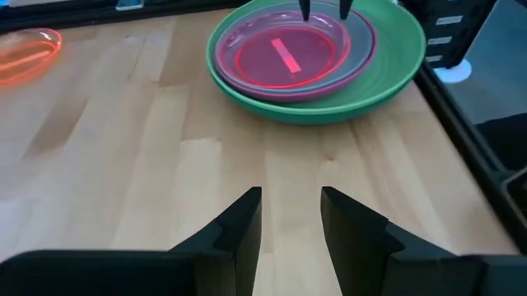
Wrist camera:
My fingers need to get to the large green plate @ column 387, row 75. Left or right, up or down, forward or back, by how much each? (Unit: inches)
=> That's 4.8 inches right, 1.4 inches up and 8.1 inches forward.
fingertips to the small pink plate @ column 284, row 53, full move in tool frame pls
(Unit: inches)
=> The hand-frame displacement from the fingertips to the small pink plate @ column 284, row 53 is 0.5 inches right, 2.2 inches up and 9.8 inches forward.
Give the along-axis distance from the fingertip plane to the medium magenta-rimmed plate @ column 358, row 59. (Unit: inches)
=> Around 8.2 inches forward.
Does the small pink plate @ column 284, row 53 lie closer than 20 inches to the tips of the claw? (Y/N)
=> Y
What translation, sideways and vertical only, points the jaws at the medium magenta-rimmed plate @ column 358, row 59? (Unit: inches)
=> 3.5 inches right and 2.0 inches up should do it.
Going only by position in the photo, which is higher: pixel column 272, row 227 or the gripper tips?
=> In the photo, the gripper tips appear higher than pixel column 272, row 227.
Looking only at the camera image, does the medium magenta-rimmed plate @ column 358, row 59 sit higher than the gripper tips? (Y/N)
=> Y.
